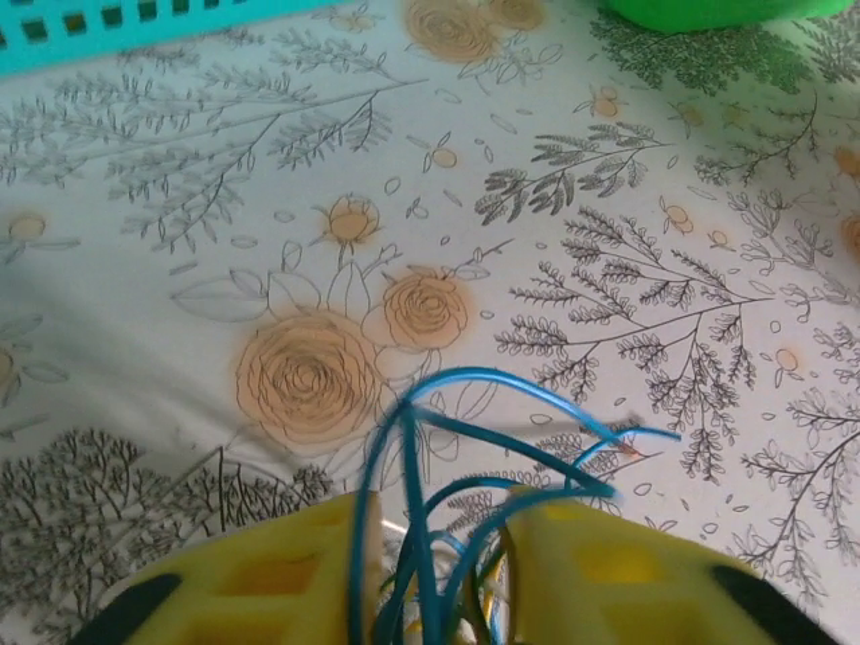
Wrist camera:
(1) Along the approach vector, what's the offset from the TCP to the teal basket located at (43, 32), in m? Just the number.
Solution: 0.104
